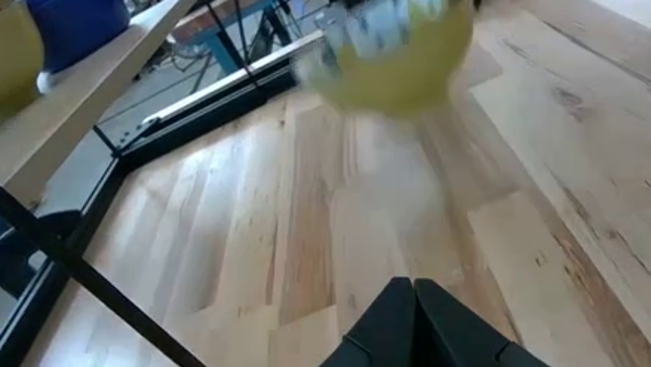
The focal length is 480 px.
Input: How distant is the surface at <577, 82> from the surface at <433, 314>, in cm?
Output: 31.3 cm
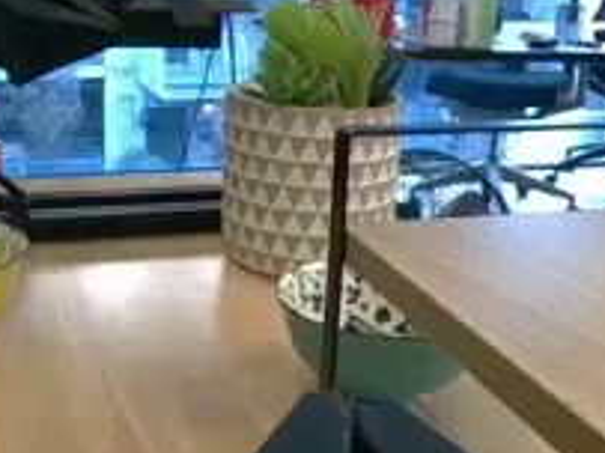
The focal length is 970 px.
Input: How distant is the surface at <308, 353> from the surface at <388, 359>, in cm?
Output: 5.0 cm
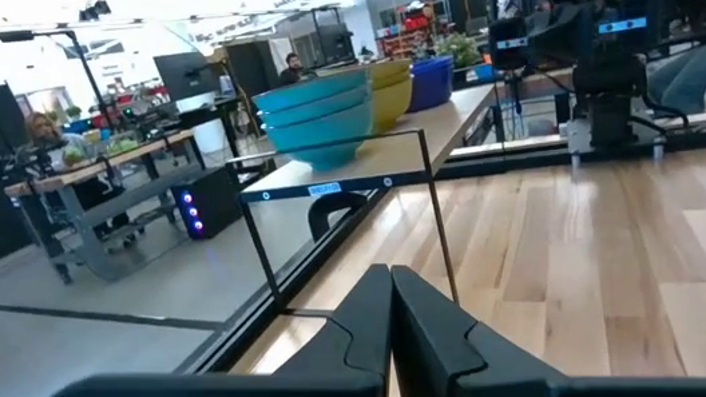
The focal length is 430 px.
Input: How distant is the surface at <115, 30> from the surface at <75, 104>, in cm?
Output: 85.0 cm
